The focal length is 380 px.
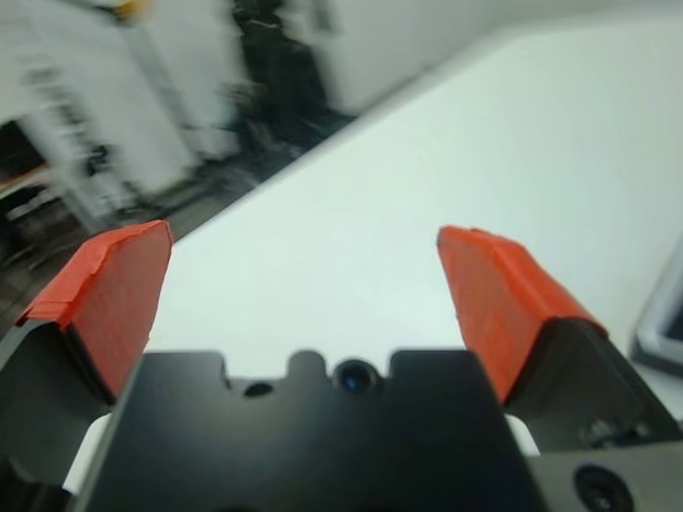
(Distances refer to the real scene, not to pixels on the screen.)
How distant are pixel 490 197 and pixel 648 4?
2.566m

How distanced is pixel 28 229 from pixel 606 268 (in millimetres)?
3769

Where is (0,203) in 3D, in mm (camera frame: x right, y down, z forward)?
(-2663, -416, 2711)

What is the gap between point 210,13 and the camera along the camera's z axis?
2.786 m

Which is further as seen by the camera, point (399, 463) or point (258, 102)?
point (258, 102)

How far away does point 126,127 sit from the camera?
2.850 metres

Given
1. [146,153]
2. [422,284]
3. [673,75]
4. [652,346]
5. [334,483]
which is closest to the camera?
[334,483]

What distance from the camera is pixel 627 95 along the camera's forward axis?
477 millimetres

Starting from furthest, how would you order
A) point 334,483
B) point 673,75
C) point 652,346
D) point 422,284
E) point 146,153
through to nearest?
point 146,153 → point 673,75 → point 422,284 → point 652,346 → point 334,483

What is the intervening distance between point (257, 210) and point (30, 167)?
10.167 ft

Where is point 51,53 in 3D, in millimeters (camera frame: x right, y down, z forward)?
(-2033, -1430, 2493)

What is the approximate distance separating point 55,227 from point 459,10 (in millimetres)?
3831

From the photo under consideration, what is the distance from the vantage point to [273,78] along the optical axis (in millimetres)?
2119

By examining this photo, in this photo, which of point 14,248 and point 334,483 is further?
point 14,248

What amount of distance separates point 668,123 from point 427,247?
27.4 centimetres

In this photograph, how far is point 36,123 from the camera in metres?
2.620

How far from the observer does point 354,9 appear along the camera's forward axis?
2989 mm

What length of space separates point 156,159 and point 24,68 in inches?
40.80

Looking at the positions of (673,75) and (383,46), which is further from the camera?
(383,46)

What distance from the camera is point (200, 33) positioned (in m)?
2.811

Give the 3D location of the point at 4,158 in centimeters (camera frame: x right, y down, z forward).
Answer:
(-250.1, -73.0, 258.4)

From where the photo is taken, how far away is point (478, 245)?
10.4 cm

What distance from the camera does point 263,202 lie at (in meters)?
0.625
